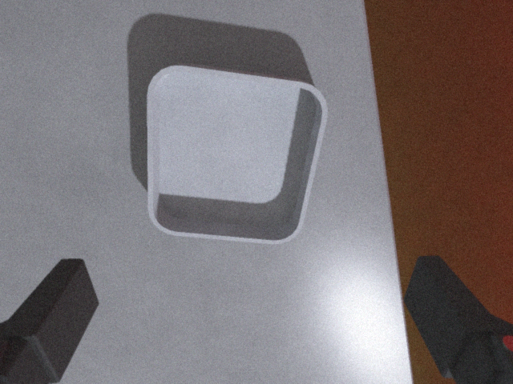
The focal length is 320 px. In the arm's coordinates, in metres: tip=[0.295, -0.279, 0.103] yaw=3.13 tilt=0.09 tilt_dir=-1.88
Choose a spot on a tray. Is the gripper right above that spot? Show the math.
Tray: at (232, 153)
Going straight down, the gripper lands at: (246, 162)
Offset right in the picture: about -0.009 m
Offset up in the picture: about 0.006 m
Picture right, in the arm's axes = (cos(yaw), sin(yaw)) = (cos(3.13), sin(3.13)) = (-1.000, 0.012)
Picture up, in the arm's axes = (-sin(yaw), cos(yaw)) = (-0.012, -1.000)
Move = offset right * picture right + offset up * picture up = -0.009 * (-1.000, 0.012) + 0.006 * (-0.012, -1.000) = (0.009, -0.006) m
Goal = tip + move = (0.295, -0.279) + (0.009, -0.006) = (0.304, -0.285) m
Distance to move = sqrt(0.009^2 + (-0.006)^2) = 0.011 m
Lined up (within 0.02 m)? 0.011 < 0.02, so yes
